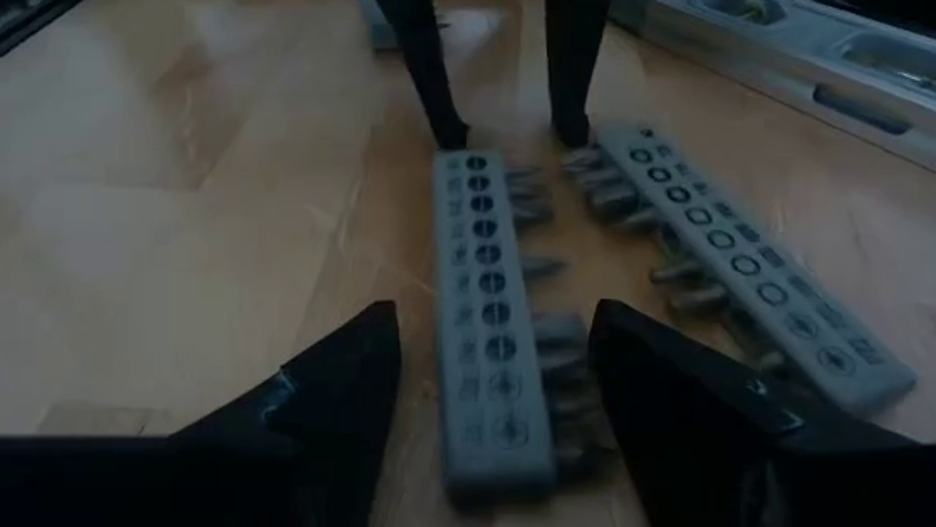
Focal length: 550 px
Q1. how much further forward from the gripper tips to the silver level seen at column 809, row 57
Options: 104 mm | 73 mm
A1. 73 mm

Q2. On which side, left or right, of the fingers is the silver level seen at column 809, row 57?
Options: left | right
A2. right

